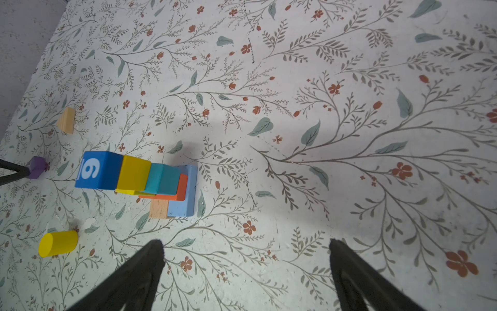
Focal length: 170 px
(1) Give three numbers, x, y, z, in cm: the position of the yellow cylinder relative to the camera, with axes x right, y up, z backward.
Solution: (-27.1, -12.4, -24.9)
